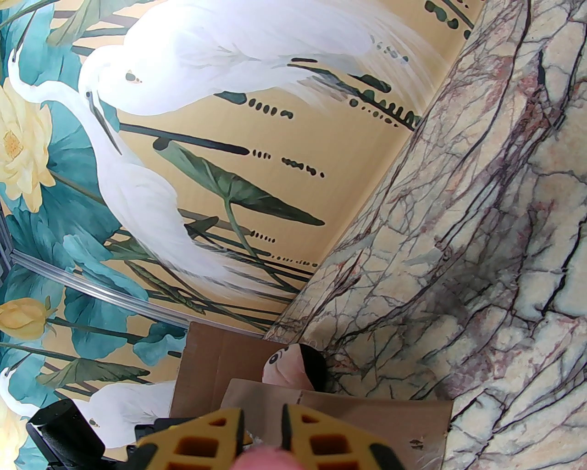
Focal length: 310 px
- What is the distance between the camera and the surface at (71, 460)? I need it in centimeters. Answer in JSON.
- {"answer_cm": 17.4}
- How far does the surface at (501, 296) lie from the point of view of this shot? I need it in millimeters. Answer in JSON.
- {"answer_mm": 200}
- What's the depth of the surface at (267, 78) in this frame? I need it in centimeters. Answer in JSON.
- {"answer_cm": 42.2}
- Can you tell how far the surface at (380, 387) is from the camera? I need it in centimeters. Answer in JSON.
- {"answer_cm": 32.4}
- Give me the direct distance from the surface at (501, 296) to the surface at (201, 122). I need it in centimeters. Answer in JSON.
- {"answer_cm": 48.8}
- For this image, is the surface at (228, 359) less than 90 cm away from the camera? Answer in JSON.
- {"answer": true}
